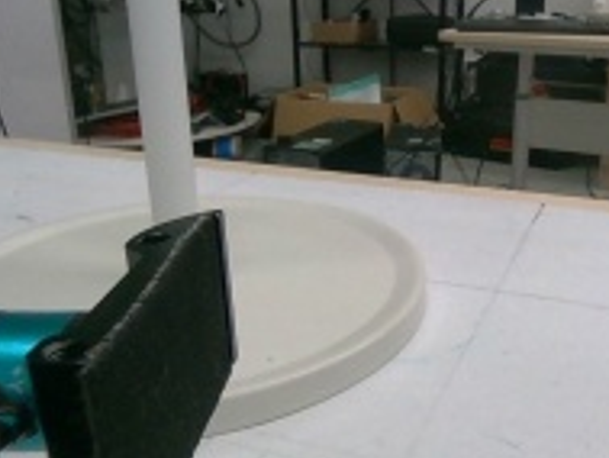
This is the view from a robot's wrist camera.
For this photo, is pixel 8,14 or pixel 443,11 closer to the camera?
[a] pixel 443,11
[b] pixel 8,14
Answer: b
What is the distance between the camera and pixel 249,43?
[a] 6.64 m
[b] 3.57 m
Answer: b
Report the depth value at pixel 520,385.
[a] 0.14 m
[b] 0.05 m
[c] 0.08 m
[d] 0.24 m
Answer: d
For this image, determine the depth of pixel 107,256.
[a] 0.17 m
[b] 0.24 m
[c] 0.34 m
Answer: c
